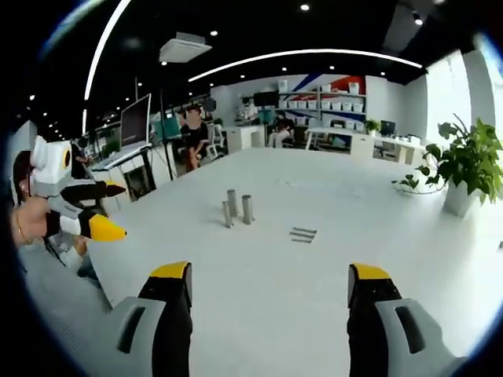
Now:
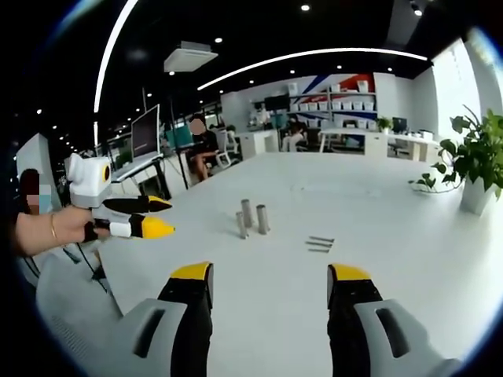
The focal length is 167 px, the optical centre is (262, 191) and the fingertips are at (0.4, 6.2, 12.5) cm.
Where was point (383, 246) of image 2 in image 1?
[365, 240]
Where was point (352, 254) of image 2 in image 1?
[334, 245]
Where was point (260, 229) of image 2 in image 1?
[245, 219]
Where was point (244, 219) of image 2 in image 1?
[230, 209]
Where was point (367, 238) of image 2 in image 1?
[349, 231]
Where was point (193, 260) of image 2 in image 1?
[175, 254]
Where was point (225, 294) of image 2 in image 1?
[209, 284]
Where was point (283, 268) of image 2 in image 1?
[267, 257]
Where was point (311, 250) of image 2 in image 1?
[295, 240]
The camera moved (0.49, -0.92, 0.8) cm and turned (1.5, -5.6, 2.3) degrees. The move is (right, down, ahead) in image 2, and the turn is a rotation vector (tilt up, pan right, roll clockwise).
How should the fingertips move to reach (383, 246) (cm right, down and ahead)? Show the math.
In image 1: (365, 240)
Lens distortion: too large to triangulate
Depth by eye: about 25.1 cm
Right of the camera: about 23.7 cm
Down from the camera: about 10.8 cm
Offset = (right, down, depth) - fingertips = (23.7, 10.8, 25.1) - (0.4, 6.2, 12.5) = (23.3, 4.6, 12.6) cm
Between the fingers? no
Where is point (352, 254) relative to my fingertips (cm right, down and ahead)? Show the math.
In image 1: (334, 245)
Lens distortion: too large to triangulate
Depth by eye: about 25.7 cm
Right of the camera: about 16.4 cm
Down from the camera: about 11.5 cm
Offset = (right, down, depth) - fingertips = (16.4, 11.5, 25.7) - (0.4, 6.2, 12.5) = (16.0, 5.3, 13.2) cm
Between the fingers? no
